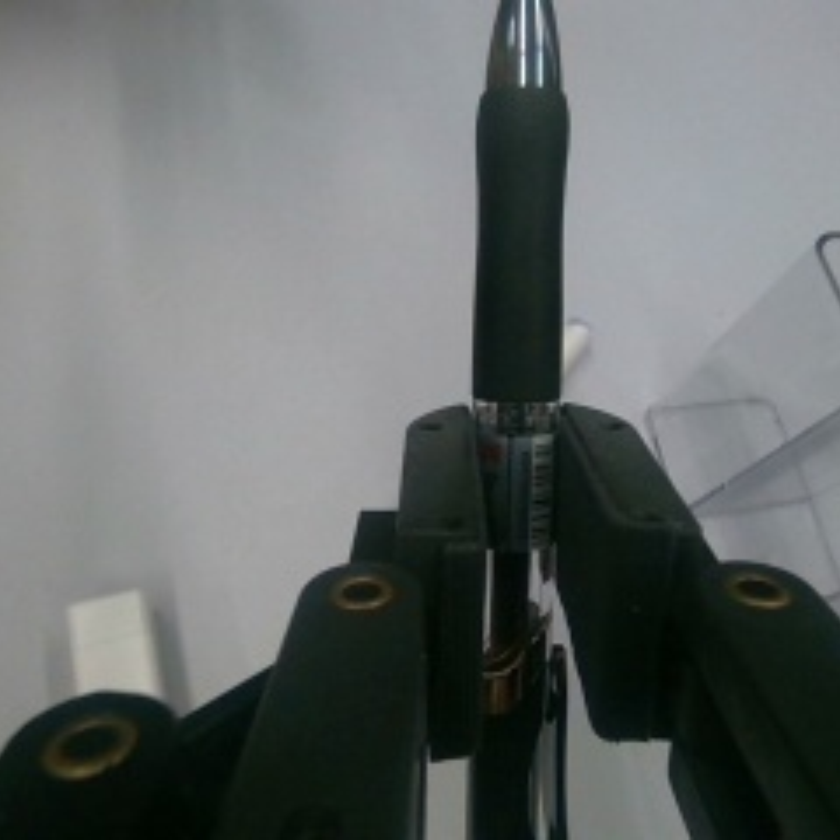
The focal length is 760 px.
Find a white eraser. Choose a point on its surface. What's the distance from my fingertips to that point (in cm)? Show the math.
Where the fingertips would meet: pixel (494, 463), depth ≈ 11.2 cm
White eraser: pixel (117, 666), depth ≈ 19.2 cm
Forward = object depth - fingertip depth = 19.2 - 11.2 = 8.0 cm
Right of the fingertips ≈ -8.9 cm
Down from the fingertips ≈ 5.6 cm
Straight-line distance = √(forward² + right² + down²) = √(8.0² + (-8.9)² + 5.6²) = 13.2 cm
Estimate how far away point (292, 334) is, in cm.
26.6
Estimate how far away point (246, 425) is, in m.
0.248
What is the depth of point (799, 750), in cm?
4.8
